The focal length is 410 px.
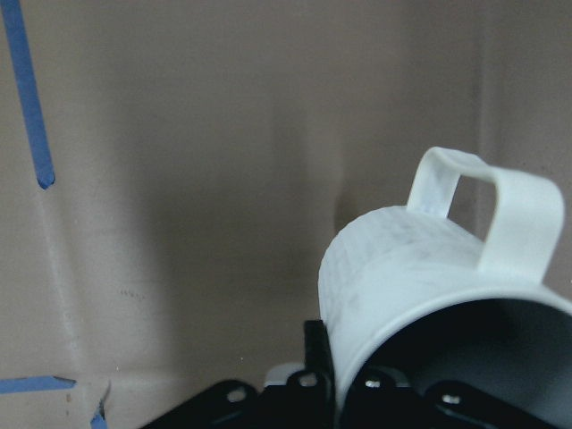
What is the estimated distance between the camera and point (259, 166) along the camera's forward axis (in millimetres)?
216

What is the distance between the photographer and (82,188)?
0.707 feet

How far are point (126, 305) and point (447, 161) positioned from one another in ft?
0.60

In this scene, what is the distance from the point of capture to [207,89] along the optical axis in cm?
20.8

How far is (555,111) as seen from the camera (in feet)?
0.71

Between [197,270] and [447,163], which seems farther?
[197,270]

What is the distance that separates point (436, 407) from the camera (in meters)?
0.10

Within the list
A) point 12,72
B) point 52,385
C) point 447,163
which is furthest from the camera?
point 52,385

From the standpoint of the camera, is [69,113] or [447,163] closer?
[447,163]

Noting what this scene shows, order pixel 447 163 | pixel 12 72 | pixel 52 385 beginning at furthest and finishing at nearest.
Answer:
pixel 52 385
pixel 12 72
pixel 447 163

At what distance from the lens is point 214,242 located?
22.6 centimetres

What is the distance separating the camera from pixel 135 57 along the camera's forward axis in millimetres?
204

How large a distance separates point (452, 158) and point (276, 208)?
9.2 cm

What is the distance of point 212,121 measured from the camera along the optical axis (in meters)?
0.21

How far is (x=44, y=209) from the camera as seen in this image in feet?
0.71

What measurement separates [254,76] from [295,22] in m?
0.03

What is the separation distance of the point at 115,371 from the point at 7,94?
16.0cm

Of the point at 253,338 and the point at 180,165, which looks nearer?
the point at 180,165

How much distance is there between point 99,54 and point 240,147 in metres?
0.08

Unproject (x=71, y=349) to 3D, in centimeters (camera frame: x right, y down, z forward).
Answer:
(-12.4, 7.7, 23.5)

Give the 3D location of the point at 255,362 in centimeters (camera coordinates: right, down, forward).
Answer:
(-2.0, 8.6, 24.0)

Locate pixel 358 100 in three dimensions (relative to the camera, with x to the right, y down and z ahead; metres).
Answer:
(0.035, -0.058, 0.212)
